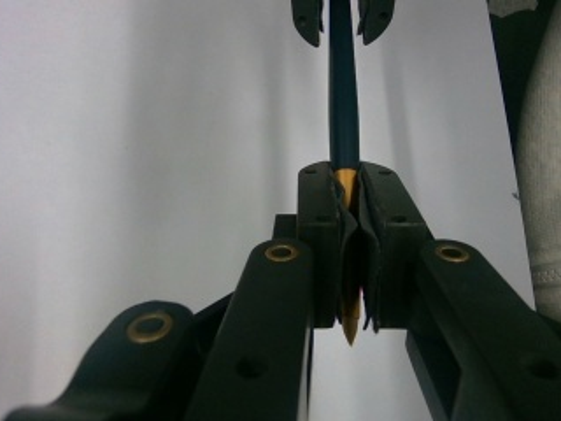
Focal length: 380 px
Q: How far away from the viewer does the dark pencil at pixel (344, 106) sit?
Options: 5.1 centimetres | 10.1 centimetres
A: 10.1 centimetres
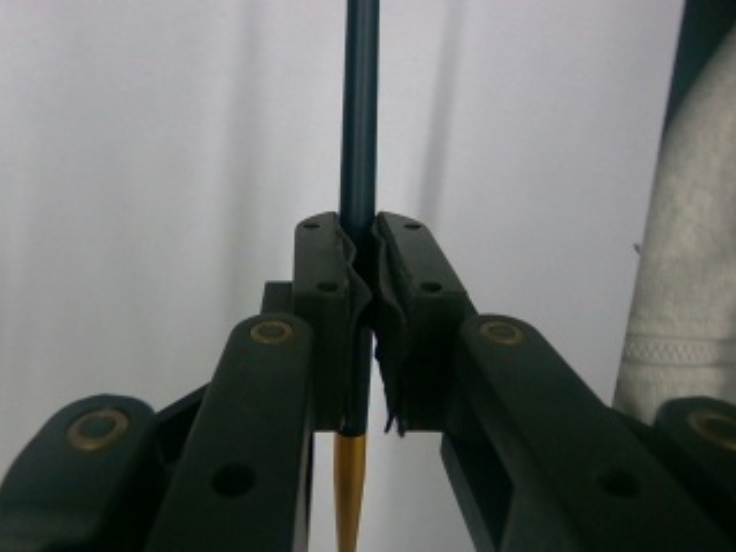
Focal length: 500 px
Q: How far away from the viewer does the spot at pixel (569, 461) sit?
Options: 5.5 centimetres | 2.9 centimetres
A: 5.5 centimetres
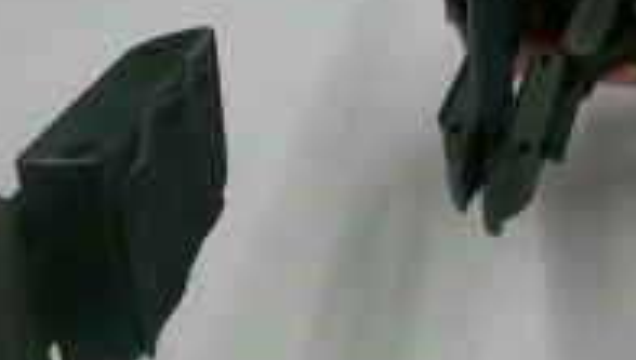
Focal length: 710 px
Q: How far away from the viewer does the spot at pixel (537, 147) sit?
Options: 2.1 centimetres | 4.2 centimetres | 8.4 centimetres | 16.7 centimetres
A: 16.7 centimetres
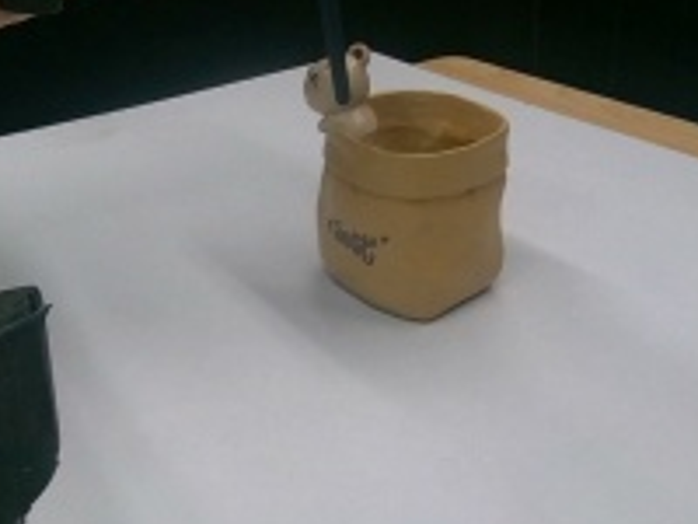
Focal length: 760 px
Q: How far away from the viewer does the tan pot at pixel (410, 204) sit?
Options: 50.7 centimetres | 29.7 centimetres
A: 29.7 centimetres
